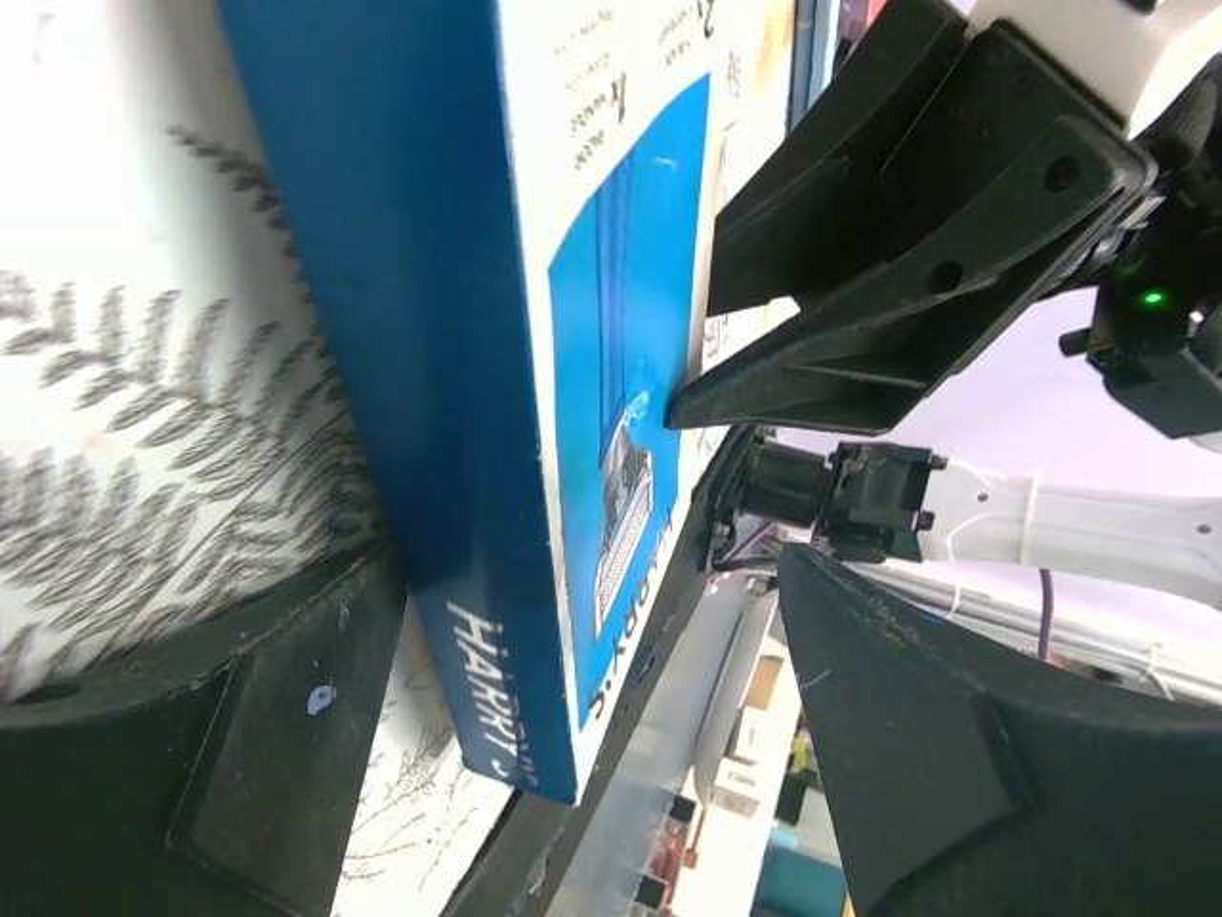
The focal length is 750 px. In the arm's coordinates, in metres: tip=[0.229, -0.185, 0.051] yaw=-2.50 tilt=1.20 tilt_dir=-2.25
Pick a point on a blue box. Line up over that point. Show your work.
Blue box: pixel (493, 172)
Spot straight below the gripper: (581, 553)
Error right in the image ≈ -0.024 m
Error up in the image ≈ 0.079 m
Image right, in the arm's axes = (cos(yaw), sin(yaw)) = (cos(-2.50), sin(-2.50)) = (-0.801, -0.598)
Image up, in the arm's axes = (-sin(yaw), cos(yaw)) = (0.598, -0.801)
Move = error right * image right + error up * image up = -0.024 * (-0.801, -0.598) + 0.079 * (0.598, -0.801) = (0.066, -0.049) m
Goal = tip + move = (0.229, -0.185) + (0.066, -0.049) = (0.295, -0.234) m
Distance to move = sqrt(0.066^2 + (-0.049)^2) = 0.082 m
Lined up already (within 0.02 m)? 0.082 >= 0.02, so no
